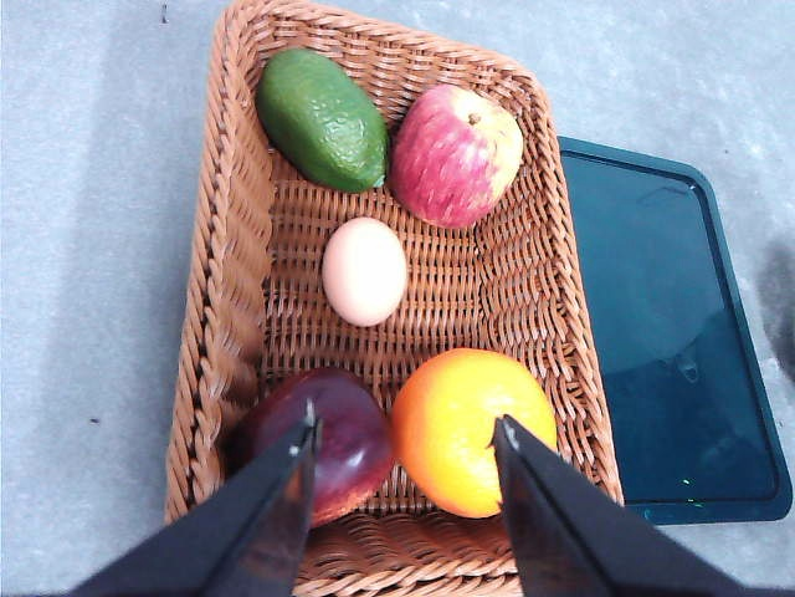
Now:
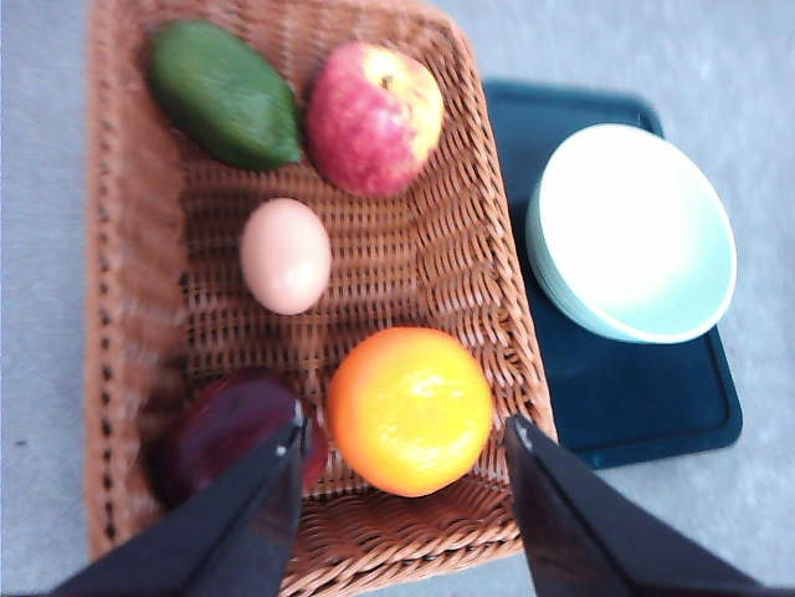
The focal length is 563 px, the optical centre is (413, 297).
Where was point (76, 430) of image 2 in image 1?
[147, 415]
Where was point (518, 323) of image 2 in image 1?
[584, 358]
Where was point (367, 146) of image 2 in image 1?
[451, 176]
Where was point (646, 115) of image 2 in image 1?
[699, 186]
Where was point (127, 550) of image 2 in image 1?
on the gripper
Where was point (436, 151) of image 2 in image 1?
[508, 192]
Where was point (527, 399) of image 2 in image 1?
[590, 434]
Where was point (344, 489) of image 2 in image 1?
[398, 507]
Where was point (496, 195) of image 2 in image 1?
[565, 235]
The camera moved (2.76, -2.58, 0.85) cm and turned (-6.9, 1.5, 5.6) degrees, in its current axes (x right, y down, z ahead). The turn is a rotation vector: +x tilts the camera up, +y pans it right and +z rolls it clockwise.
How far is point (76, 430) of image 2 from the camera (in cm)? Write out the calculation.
Same point in image 1: (147, 415)
Lens distortion: small
Without the rotation = (147, 415) rotated by (6.9, -1.5, -5.6) degrees = (144, 372)
Parallax in x = 144 - 76 = 68 px
Pixels from centre = 144 - 413 = -269 px
Depth = (focal length * move right - pixels from centre * move ahead) / parallax = (563 * 2.76 - (-269) * 0.85) / 68 = (1553.88 - (-228.65)) / 68 = 1782.53 / 68 = 26.2 cm
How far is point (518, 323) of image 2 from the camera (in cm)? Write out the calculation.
Same point in image 1: (584, 358)
Lens distortion: small
Without the rotation = (584, 358) rotated by (6.9, -1.5, -5.6) degrees = (569, 274)
Parallax in x = 569 - 518 = 51 px
Pixels from centre = 569 - 413 = 156 px
Depth = (focal length * move right - pixels from centre * move ahead) / parallax = (563 * 2.76 - 156 * 0.85) / 51 = (1553.88 - 132.6) / 51 = 1421.28 / 51 = 27.9 cm
